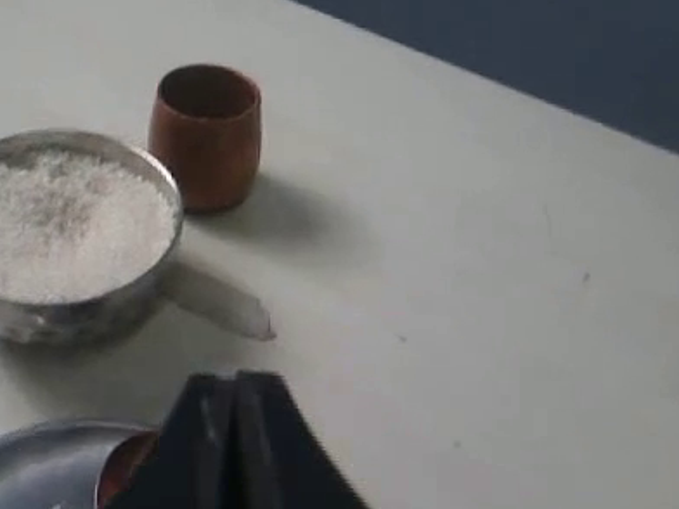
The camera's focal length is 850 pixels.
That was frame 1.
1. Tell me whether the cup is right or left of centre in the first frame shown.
left
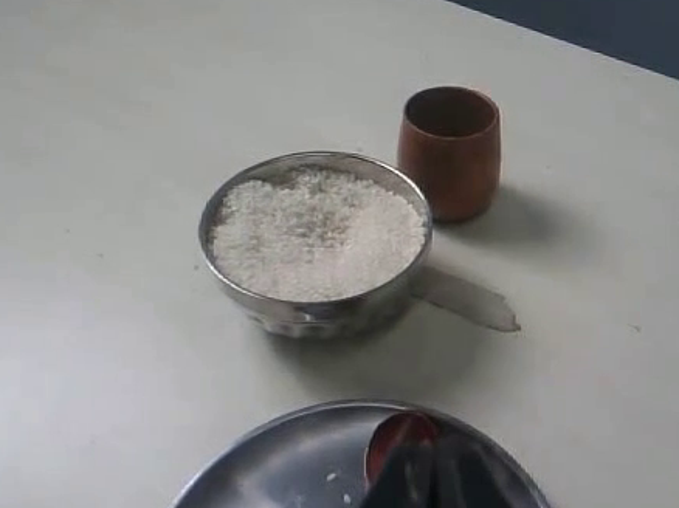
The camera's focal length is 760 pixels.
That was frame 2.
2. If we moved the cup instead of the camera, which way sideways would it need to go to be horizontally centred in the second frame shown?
left
